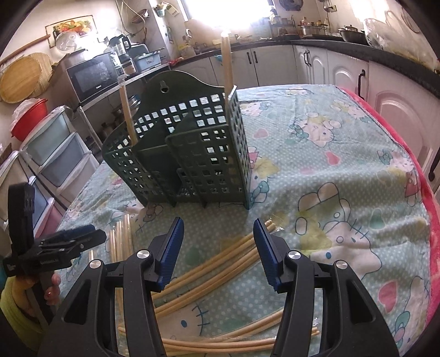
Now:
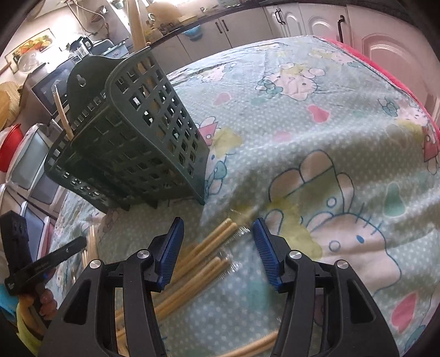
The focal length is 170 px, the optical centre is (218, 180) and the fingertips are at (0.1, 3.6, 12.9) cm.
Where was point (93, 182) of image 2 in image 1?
[157, 175]
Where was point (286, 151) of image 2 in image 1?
[310, 181]
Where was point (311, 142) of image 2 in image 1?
[327, 177]
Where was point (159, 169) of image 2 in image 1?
[230, 177]
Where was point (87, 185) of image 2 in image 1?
[145, 176]
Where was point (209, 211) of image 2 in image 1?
[256, 214]
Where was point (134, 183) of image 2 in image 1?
[199, 184]
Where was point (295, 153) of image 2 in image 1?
[316, 182]
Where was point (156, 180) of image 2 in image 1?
[221, 184]
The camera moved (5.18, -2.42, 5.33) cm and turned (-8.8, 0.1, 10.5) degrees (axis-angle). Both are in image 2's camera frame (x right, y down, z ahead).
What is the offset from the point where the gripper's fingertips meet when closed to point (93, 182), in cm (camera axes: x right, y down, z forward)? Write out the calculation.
In image 1: (157, 175)
Lens distortion: too large to triangulate
Depth ≈ 14.0 cm
Right of the camera ≈ -12.9 cm
Down from the camera ≈ 0.1 cm
From the fingertips = (right, down, depth) - fingertips = (-12.9, 0.1, 14.0) - (0.1, 3.6, 12.9) = (-13.0, -3.5, 1.1) cm
Between the fingers? no
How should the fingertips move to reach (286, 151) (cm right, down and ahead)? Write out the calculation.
In image 1: (310, 181)
Lens distortion: too large to triangulate
Depth ≈ 12.6 cm
Right of the camera ≈ 5.4 cm
Down from the camera ≈ -2.3 cm
From the fingertips = (right, down, depth) - fingertips = (5.4, -2.3, 12.6) - (0.1, 3.6, 12.9) = (5.3, -5.9, -0.3) cm
Between the fingers? no
